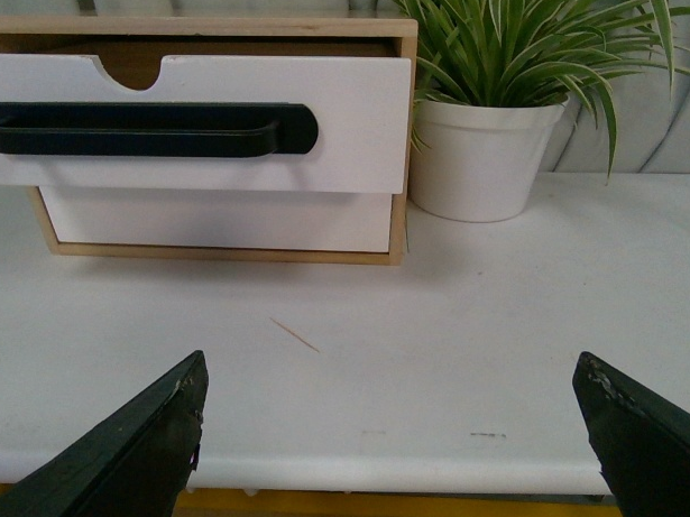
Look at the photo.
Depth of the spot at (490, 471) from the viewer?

approx. 24.4 cm

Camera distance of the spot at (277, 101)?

approx. 26.5 cm

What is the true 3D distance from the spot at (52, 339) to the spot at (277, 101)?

approx. 25.9 cm

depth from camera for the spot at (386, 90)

approx. 25.8 cm

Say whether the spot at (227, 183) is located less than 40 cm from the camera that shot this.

yes

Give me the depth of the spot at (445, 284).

approx. 40.3 cm

